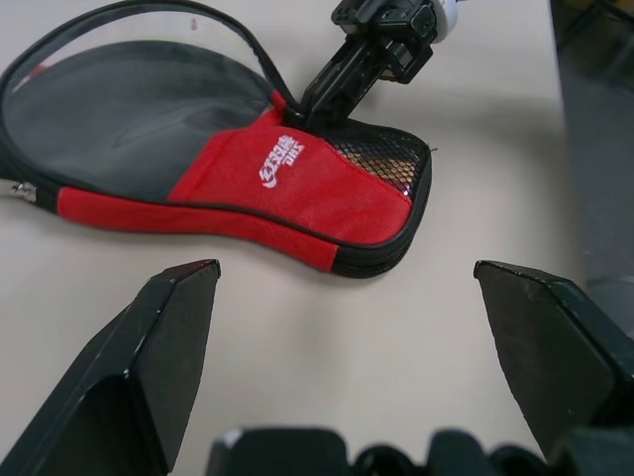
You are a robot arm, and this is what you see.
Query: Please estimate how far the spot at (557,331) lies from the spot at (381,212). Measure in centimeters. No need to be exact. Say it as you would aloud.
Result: thirteen centimetres
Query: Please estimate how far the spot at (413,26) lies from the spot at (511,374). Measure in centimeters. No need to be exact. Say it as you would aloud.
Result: twenty centimetres
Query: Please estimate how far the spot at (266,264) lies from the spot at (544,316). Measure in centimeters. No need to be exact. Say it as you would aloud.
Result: fifteen centimetres
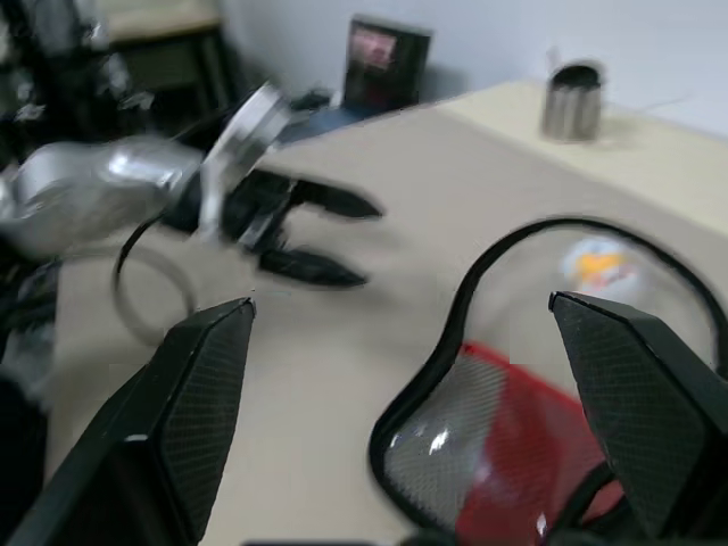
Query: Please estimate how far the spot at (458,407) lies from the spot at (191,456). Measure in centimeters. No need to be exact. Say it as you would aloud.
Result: twenty-five centimetres
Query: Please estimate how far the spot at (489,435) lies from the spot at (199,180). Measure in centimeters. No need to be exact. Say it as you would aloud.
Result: twenty-five centimetres
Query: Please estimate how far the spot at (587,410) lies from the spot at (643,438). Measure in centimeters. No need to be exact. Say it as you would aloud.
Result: two centimetres
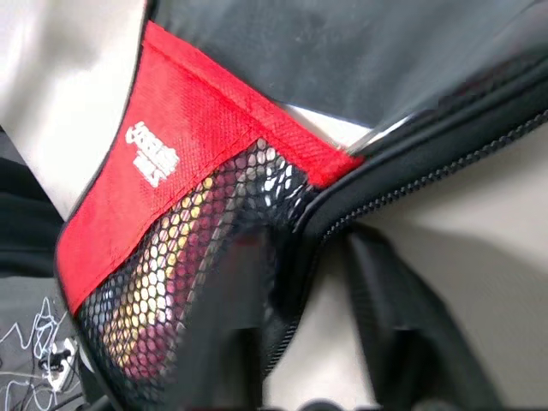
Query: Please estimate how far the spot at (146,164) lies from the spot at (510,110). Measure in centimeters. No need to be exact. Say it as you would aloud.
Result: eleven centimetres
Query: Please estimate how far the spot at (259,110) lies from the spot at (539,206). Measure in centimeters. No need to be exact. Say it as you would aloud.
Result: seven centimetres
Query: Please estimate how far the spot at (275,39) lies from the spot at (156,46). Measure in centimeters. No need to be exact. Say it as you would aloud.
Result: five centimetres
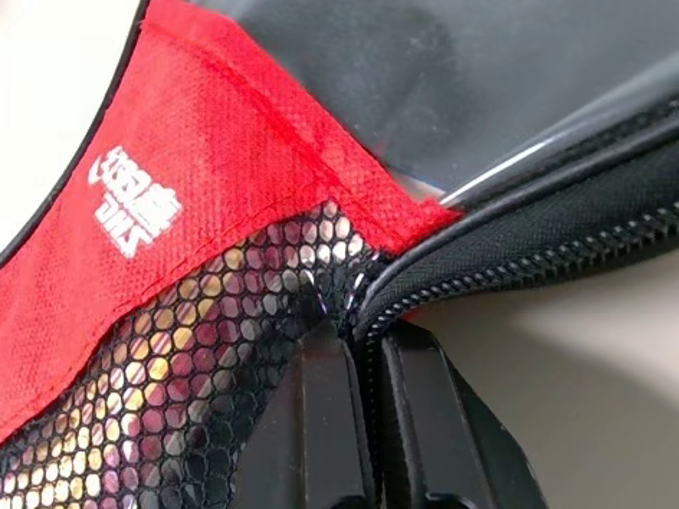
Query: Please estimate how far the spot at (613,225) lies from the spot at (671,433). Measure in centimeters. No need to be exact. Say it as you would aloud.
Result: four centimetres
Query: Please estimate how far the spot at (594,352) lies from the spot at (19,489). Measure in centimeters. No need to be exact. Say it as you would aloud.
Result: eleven centimetres
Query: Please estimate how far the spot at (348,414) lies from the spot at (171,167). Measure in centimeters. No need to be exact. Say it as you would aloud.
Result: six centimetres
